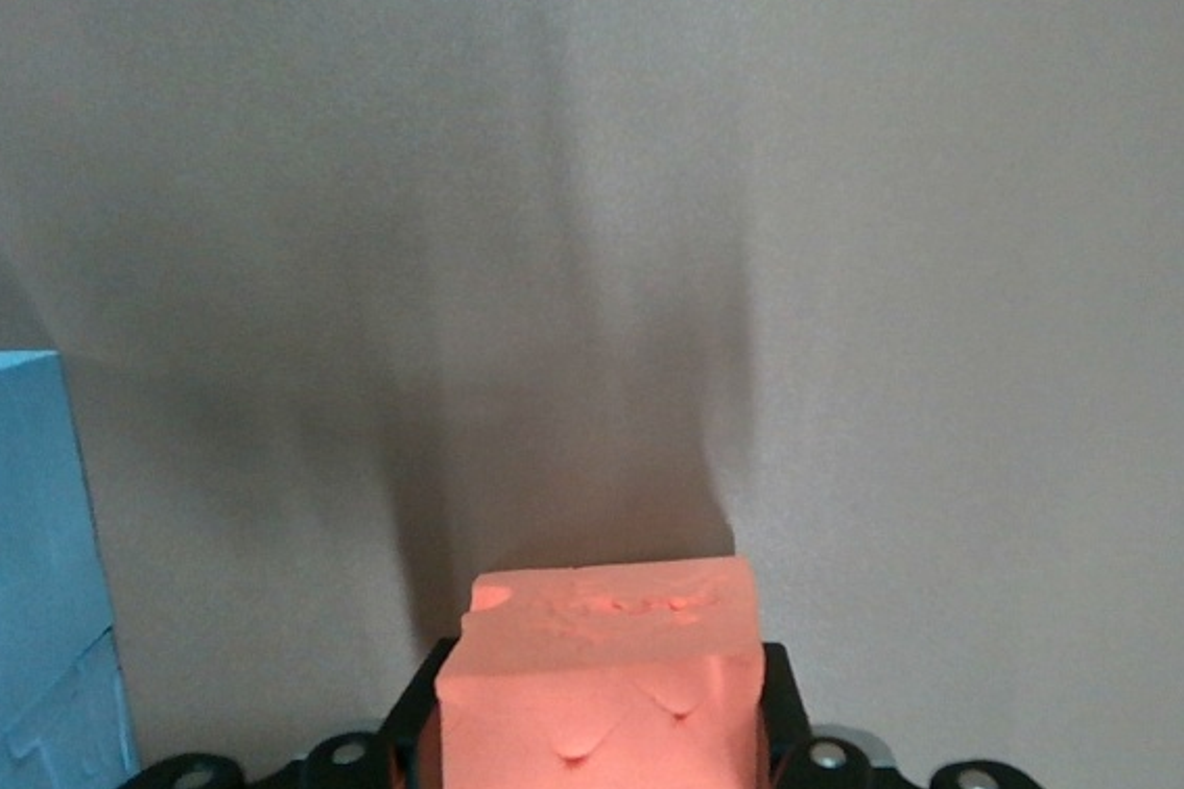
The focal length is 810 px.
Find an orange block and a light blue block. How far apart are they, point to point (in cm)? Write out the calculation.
Orange block: pixel (596, 685), depth ≈ 13.0 cm
Light blue block: pixel (57, 721), depth ≈ 15.8 cm
Offset in the image plane ≈ 11.0 cm
Depth offset = 15.8 − 13.0 = 2.8 cm
Distance = √(offset in the image plane² + depth offset²) = √(11.0² + 2.8²) = 11.4 cm
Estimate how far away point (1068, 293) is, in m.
0.189
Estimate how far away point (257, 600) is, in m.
0.179
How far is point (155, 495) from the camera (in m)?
0.170
